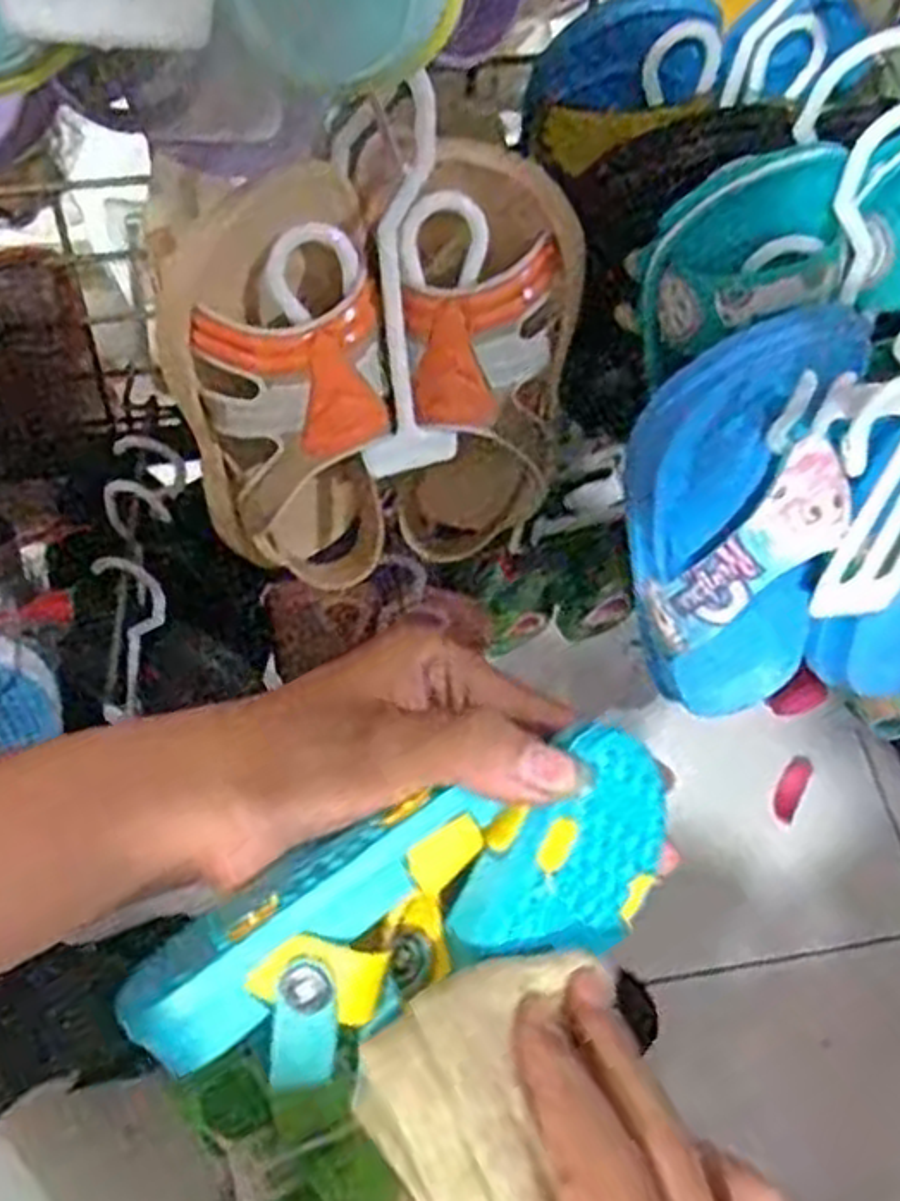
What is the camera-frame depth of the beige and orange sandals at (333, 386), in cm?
46.8
